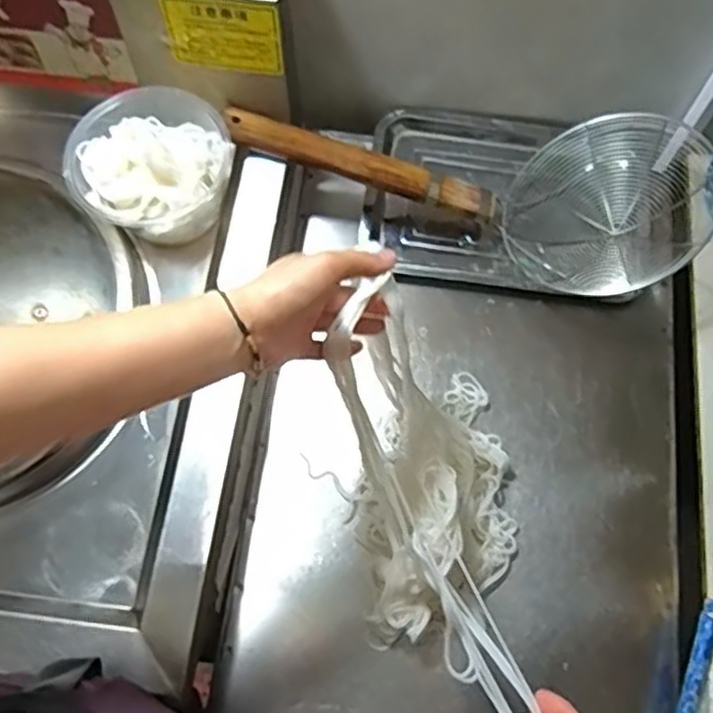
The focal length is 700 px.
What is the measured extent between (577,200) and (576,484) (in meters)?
0.31

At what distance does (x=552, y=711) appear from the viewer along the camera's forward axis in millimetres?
447

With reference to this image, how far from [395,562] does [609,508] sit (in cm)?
22.4

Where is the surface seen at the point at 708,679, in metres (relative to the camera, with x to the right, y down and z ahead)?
(0.295, 0.270, 0.565)

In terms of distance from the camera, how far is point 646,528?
637mm

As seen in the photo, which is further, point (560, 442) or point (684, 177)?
point (684, 177)

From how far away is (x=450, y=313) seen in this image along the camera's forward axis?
2.359ft

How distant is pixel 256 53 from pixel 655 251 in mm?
427

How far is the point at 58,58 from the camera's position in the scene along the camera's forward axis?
65.7cm

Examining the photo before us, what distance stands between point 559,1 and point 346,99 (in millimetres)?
275

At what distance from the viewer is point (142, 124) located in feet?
2.14

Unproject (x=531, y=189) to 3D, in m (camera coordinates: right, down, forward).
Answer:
(0.190, -0.181, 0.755)

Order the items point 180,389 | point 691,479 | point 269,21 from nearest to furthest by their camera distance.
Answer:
point 180,389
point 269,21
point 691,479

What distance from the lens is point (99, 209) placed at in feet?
2.06

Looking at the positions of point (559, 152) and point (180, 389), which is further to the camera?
point (559, 152)

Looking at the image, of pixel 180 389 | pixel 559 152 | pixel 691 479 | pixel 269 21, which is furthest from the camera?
pixel 559 152

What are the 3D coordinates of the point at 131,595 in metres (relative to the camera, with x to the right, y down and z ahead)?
(-0.182, 0.194, 0.569)

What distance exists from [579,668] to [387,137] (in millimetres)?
574

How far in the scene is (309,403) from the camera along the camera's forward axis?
0.94 meters

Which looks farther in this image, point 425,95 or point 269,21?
point 425,95

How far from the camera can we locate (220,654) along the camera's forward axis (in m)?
0.61

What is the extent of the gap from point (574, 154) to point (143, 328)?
0.54m

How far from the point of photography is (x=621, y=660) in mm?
601
